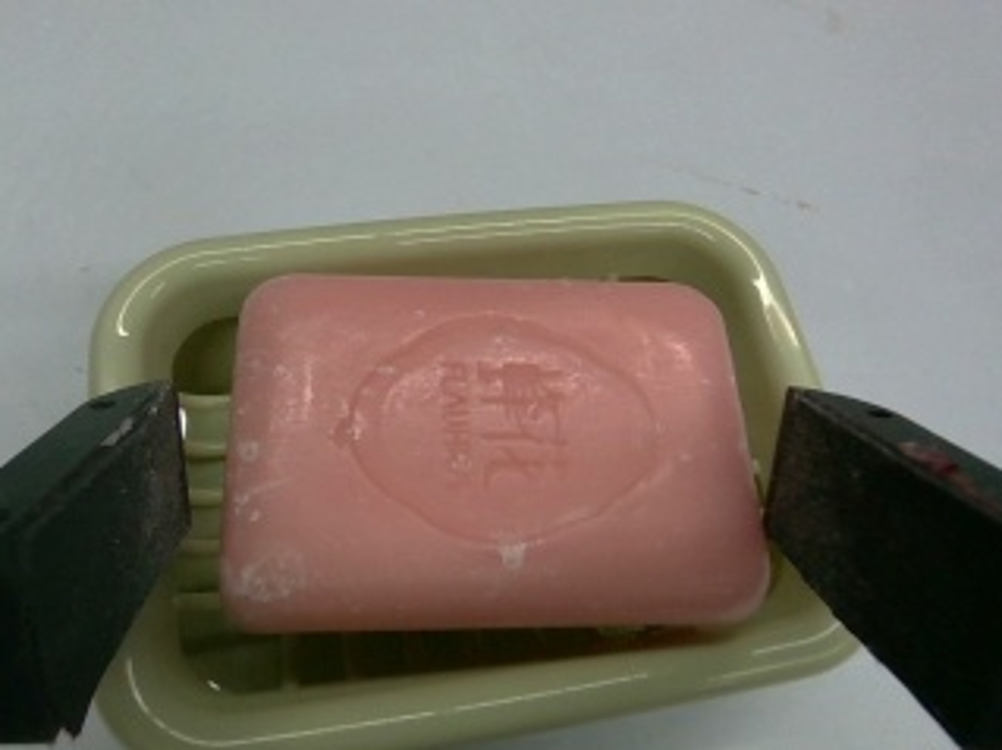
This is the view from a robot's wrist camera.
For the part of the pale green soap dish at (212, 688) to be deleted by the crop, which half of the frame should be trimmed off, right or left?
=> Left
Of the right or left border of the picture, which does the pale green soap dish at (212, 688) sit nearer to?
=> Left
